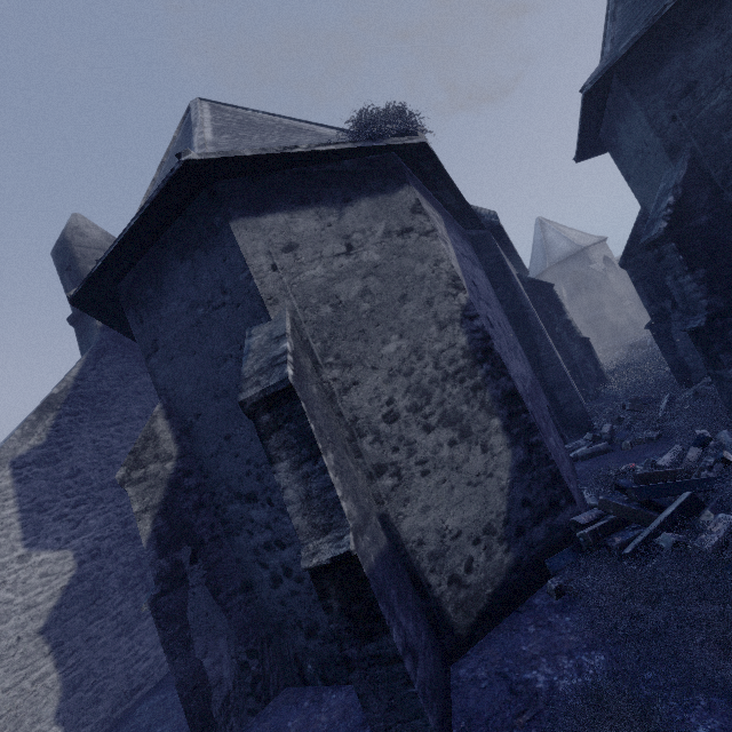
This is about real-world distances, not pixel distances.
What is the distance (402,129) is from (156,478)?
717cm

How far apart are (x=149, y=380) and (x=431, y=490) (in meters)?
9.49

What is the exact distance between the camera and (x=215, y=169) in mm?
5078

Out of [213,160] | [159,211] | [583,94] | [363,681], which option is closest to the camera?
[363,681]

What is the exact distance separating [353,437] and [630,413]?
8.47 m

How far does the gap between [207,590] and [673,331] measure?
12051mm

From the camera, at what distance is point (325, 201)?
19.4 feet

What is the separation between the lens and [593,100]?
25.4ft

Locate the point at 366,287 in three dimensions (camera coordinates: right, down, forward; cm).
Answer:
(1, -122, 572)

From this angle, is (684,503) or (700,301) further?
(700,301)

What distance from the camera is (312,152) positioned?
538 cm

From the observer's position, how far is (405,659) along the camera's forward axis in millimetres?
3574

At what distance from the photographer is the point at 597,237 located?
29422 millimetres

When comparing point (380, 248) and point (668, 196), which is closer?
point (380, 248)

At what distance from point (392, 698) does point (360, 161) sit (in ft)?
23.9

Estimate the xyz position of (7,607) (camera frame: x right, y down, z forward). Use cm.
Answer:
(-650, 439, 664)

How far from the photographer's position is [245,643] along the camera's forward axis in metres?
5.68

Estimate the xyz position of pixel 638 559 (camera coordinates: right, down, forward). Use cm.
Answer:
(338, 240, 454)

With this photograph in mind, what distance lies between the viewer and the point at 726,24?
5816 mm

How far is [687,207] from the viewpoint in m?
6.70

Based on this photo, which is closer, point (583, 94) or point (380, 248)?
point (380, 248)

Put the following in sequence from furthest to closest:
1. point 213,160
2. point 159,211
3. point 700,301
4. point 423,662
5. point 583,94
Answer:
point 583,94
point 700,301
point 159,211
point 213,160
point 423,662

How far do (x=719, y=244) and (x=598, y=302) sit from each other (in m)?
24.8
